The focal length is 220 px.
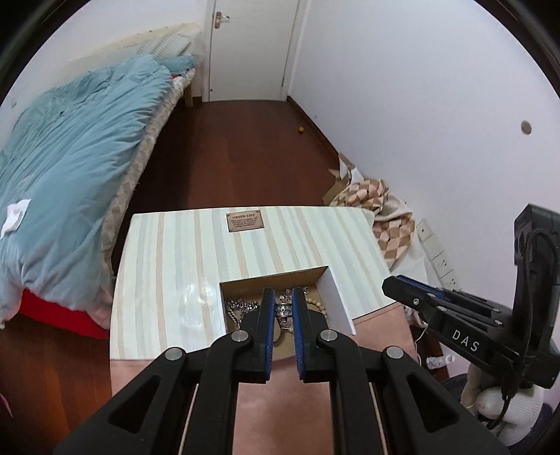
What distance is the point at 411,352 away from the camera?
12.92 inches

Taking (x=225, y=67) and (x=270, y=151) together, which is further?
(x=225, y=67)

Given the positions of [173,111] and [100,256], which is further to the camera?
[173,111]

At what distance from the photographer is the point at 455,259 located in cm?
63.5

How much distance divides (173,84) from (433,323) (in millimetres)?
1497

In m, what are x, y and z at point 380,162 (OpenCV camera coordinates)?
(0.528, -0.397, 1.010)

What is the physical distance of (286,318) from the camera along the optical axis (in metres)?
0.345

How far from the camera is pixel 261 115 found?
5.792 ft

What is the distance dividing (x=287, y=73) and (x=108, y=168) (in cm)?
218.1

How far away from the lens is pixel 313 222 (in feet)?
1.571

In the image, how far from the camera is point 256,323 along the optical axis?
0.087 m

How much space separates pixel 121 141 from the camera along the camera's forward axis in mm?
436

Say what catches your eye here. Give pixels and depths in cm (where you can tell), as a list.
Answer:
- checkered cloth [378, 203]: 83.3 cm
- brass plaque [244, 221]: 45.1 cm
- pink mat [280, 402]: 26.1 cm
- blue duvet [70, 168]
- striped table [182, 265]: 37.0 cm
- bead bracelet [315, 302]

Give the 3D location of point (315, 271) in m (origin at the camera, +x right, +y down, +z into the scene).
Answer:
(0.055, 0.054, 0.341)

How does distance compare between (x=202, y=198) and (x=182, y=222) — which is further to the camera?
(x=202, y=198)

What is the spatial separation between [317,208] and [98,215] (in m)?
0.506

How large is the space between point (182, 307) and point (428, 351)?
3.318 ft

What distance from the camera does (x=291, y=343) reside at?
1.048 feet
